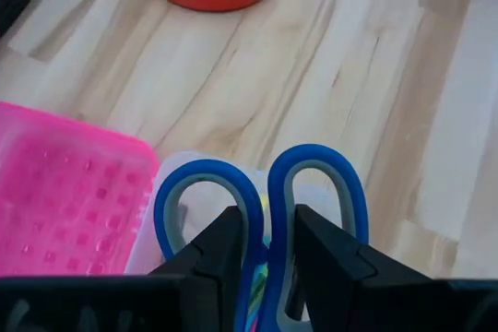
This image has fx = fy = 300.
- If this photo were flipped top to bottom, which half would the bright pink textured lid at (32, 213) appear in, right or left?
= left
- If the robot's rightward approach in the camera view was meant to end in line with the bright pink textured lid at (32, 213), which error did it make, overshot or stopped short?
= overshot
